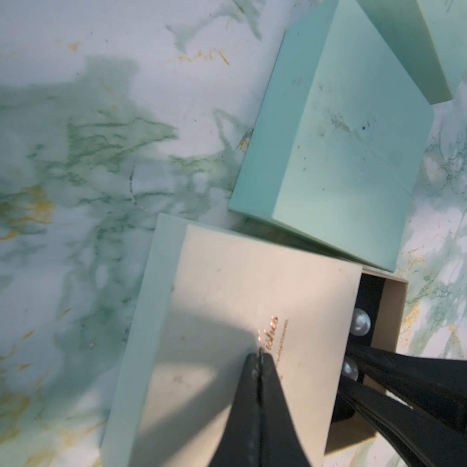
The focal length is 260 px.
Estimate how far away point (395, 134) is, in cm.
13.3
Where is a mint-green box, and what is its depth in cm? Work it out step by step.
Pixel: (333, 159)
Edges: (310, 239), (378, 32)
Size in pixels = sqrt((378 - 310)**2 + (239 - 32)**2) = 218 px
Actual size ~ 9.2 cm
Distance = focal length * actual size / size in pixels = 260 * 9.2 / 218 = 11.0 cm
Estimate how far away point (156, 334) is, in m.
0.080
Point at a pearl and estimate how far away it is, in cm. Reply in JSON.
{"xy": [362, 320], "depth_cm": 14.2}
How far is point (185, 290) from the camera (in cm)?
8.0
